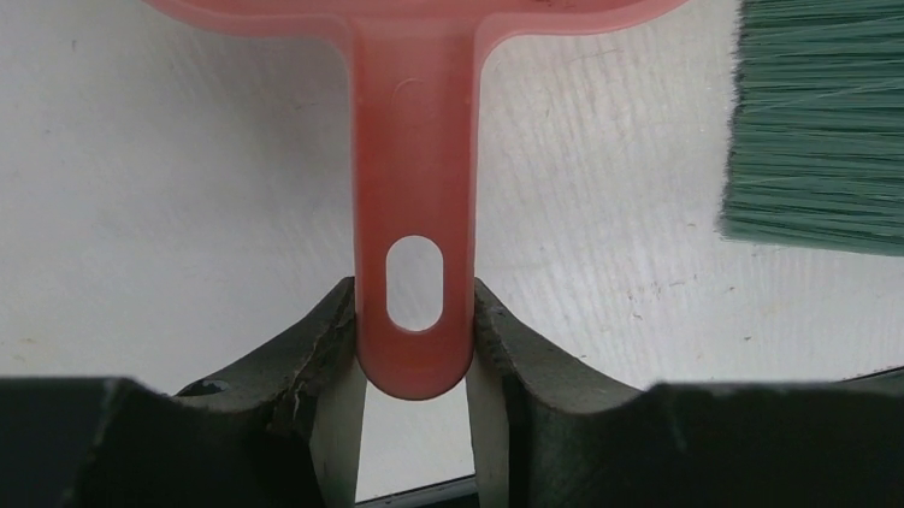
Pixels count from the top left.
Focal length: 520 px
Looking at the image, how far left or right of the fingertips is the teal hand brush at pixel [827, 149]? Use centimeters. 13.4 centimeters to the right
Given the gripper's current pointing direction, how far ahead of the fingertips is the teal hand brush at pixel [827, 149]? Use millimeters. About 46 millimeters
